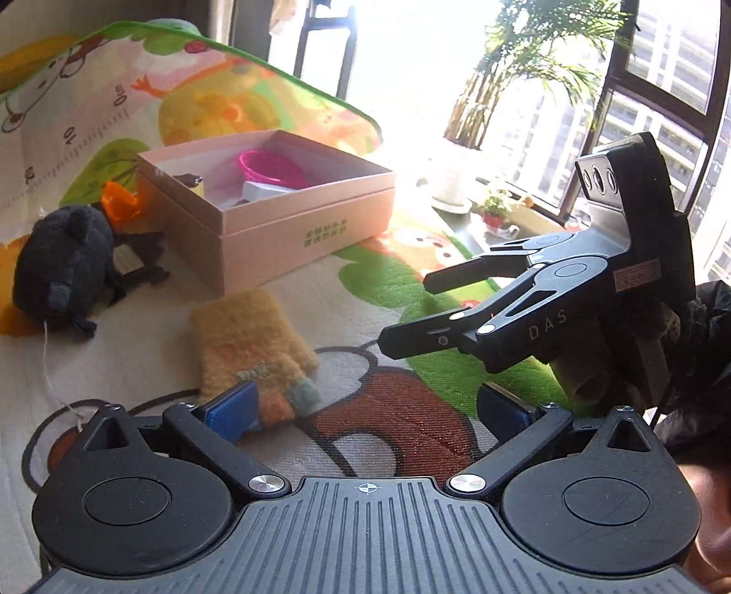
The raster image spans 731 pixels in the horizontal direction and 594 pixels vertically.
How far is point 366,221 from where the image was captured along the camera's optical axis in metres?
0.320

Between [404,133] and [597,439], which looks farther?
[404,133]

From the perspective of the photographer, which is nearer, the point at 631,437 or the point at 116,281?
the point at 631,437

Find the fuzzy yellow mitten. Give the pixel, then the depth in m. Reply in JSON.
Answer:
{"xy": [251, 347], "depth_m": 0.185}

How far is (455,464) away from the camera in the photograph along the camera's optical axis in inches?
6.46

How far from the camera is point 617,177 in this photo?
12.7 centimetres

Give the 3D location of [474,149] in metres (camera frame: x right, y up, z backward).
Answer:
(0.599, 0.845, -1.698)

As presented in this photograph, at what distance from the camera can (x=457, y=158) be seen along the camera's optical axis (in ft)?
5.627

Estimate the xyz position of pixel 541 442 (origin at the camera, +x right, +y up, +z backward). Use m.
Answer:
(0.045, -0.036, -0.074)

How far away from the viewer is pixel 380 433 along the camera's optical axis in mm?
174

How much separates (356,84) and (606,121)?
6.361 ft

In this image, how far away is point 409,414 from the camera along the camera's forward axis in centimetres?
18.7

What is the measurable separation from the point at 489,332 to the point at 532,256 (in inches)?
3.98

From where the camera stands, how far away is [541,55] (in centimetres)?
129.0

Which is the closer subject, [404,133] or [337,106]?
[337,106]

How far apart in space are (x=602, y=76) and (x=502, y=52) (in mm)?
578

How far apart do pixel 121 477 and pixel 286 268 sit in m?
0.223

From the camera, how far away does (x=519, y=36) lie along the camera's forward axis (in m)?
1.253
